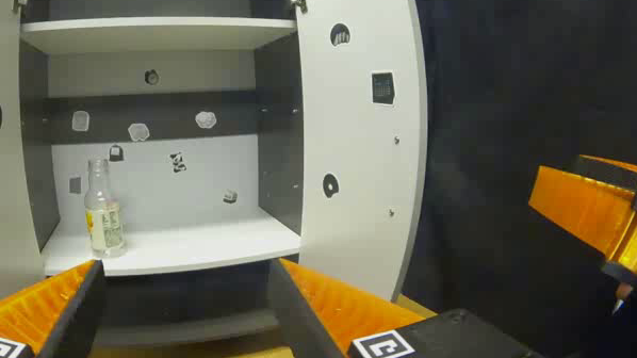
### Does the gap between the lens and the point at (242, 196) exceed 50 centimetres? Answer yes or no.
Yes

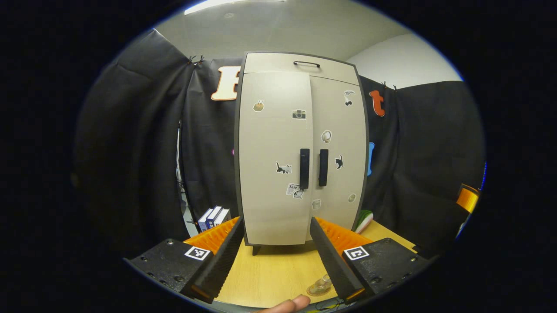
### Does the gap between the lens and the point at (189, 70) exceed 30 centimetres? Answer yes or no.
Yes

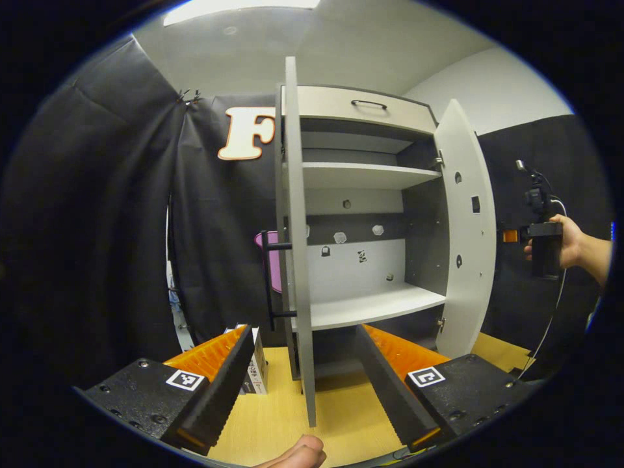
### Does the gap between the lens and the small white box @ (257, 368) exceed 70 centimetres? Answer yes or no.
No

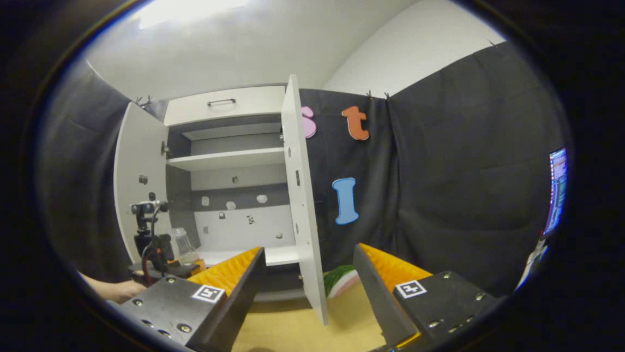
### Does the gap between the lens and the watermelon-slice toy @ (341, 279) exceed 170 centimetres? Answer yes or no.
No

